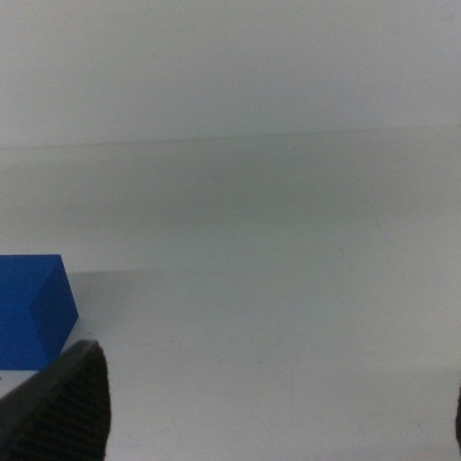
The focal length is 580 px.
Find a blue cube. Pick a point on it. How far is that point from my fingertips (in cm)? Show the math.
Where the fingertips would meet: at (280, 389), depth ≈ 11.9 cm
Blue cube: at (10, 306), depth ≈ 31.5 cm
Ahead = object depth - fingertip depth = 31.5 - 11.9 = 19.6 cm
Right of the fingertips ≈ -13.4 cm
Down from the fingertips ≈ 0.8 cm
Distance = √(ahead² + right² + down²) = √(19.6² + (-13.4)² + 0.8²) = 23.8 cm
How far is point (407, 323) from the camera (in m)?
0.359
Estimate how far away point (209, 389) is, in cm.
32.1
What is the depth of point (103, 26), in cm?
56.8
